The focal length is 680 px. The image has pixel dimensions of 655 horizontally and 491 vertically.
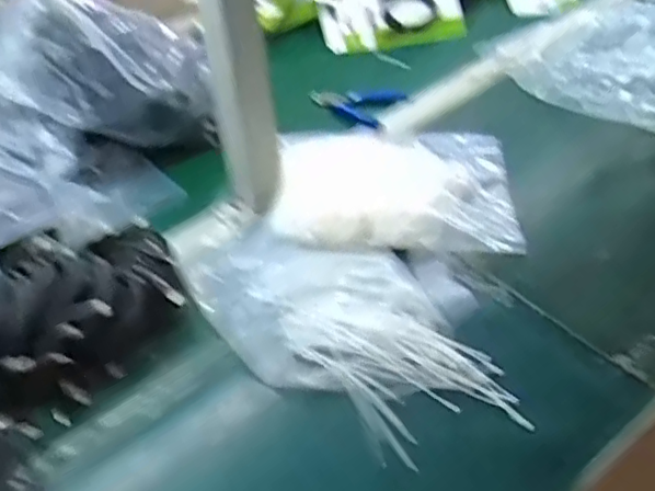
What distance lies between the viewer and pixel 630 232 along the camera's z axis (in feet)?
2.12

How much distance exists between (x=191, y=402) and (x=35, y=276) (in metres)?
0.17

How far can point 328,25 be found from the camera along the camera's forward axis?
1022 millimetres

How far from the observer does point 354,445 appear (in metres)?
0.52

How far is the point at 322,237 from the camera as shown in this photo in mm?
664

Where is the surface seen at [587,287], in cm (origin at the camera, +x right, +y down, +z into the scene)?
(23.2, 3.8, 60.5)

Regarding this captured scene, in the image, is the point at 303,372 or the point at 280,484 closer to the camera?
the point at 280,484

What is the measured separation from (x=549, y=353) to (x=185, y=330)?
31.8 cm

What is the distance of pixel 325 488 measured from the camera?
0.50 metres

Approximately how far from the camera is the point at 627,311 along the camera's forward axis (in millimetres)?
590

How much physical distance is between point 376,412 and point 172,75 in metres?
0.44

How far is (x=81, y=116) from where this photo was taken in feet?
2.41

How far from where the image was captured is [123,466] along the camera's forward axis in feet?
1.73

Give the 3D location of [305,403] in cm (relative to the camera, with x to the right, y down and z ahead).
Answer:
(-1.8, 12.7, 54.5)

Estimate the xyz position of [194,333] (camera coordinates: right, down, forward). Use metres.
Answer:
(-0.121, 0.080, 0.617)

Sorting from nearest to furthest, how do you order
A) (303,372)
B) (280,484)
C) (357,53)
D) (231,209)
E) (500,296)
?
1. (280,484)
2. (303,372)
3. (500,296)
4. (231,209)
5. (357,53)

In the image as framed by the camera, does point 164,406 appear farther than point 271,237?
No

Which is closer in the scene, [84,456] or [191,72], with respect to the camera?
[84,456]

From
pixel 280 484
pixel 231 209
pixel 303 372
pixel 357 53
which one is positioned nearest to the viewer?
pixel 280 484

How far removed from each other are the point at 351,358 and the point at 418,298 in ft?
0.28

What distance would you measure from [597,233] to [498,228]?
0.340 ft

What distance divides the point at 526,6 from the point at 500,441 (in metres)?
0.76

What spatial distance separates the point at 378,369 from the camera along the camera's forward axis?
565 millimetres
